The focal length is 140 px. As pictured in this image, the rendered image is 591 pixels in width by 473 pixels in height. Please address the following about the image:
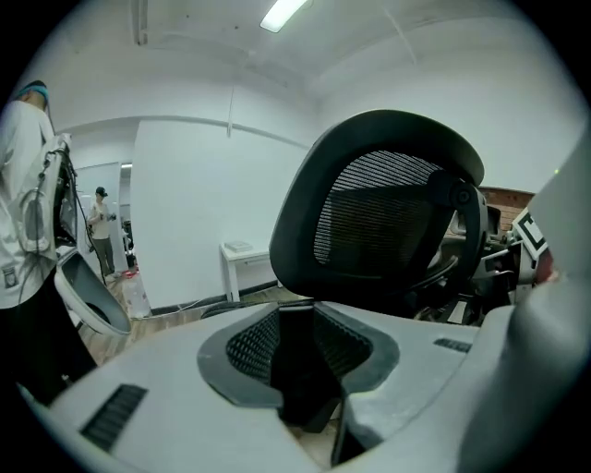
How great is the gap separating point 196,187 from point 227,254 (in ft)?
2.761

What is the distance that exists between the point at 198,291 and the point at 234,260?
865 mm

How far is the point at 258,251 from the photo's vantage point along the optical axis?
1173mm

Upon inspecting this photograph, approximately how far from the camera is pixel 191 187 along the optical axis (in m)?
1.210

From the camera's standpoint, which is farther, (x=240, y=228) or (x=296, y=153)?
(x=296, y=153)

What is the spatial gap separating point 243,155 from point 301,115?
124.1 centimetres

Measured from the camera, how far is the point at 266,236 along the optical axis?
182.8cm

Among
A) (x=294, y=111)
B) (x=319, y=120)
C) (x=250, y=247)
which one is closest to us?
(x=250, y=247)

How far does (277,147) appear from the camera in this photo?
5.620ft

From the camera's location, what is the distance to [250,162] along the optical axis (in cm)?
154.4

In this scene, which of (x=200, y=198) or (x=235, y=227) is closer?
(x=200, y=198)

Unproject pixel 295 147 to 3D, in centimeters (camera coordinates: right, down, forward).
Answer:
(-2.1, -130.5, 187.6)

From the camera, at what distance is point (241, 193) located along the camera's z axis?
1546mm

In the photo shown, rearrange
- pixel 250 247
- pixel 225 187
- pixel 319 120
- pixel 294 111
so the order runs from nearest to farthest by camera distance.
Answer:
1. pixel 250 247
2. pixel 225 187
3. pixel 294 111
4. pixel 319 120

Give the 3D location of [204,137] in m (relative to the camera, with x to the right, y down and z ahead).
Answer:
(-1.001, -1.067, 1.172)

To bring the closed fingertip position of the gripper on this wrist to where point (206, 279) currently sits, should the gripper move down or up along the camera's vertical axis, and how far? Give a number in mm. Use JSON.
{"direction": "down", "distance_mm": 468}

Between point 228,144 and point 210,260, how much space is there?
1345 mm

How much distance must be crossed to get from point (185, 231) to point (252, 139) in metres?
1.330

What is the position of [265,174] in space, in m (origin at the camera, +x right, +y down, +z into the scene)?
(-0.397, -0.781, 1.685)

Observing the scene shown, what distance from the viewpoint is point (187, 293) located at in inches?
51.23

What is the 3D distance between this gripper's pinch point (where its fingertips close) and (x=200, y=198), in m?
1.619

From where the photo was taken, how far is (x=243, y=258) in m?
1.079

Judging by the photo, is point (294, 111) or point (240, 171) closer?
point (240, 171)

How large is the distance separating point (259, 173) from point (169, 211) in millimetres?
1102

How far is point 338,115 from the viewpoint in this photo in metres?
1.740

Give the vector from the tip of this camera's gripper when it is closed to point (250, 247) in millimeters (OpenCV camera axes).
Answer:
(-420, 57, 1109)

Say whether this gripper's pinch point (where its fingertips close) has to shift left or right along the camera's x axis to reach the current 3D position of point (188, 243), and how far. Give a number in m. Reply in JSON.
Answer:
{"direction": "left", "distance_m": 1.156}
